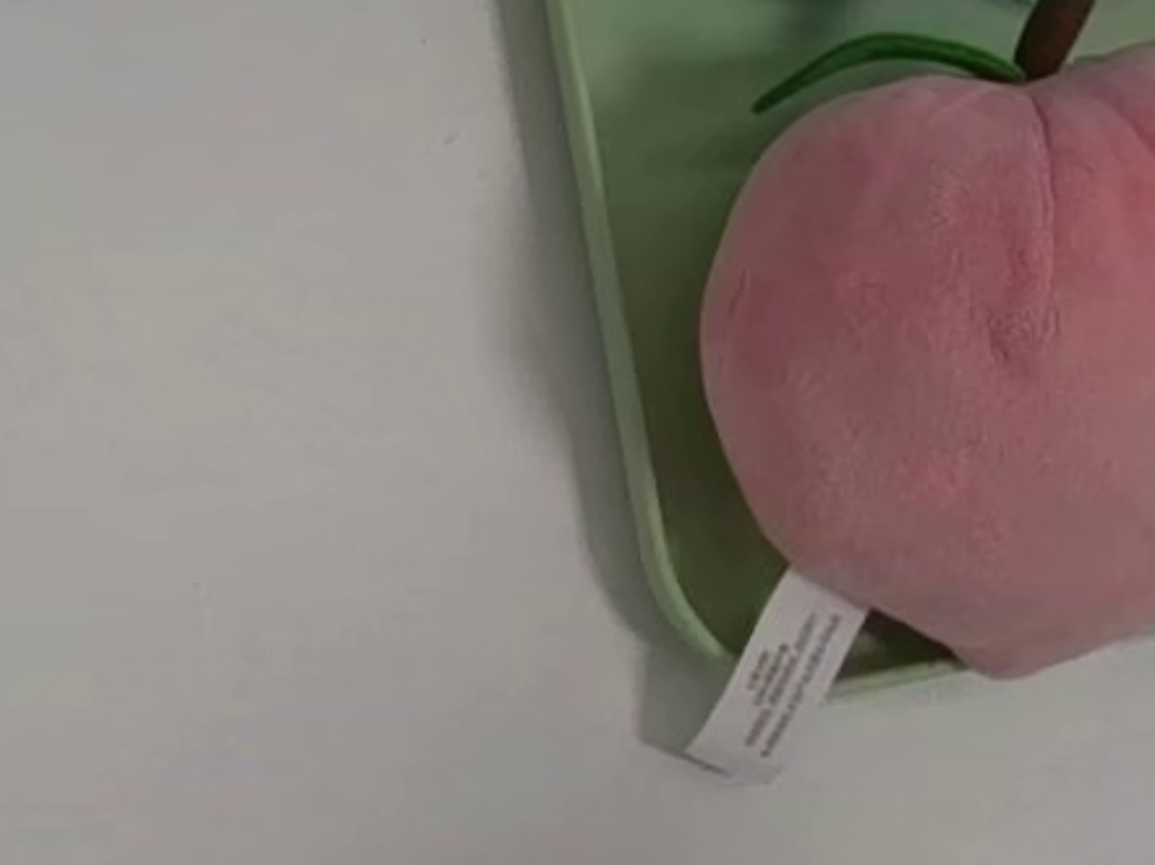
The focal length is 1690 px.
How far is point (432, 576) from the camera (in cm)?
32.1
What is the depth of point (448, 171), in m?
0.33
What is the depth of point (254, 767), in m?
0.31
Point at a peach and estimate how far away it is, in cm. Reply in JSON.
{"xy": [1025, 356], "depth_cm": 26.4}
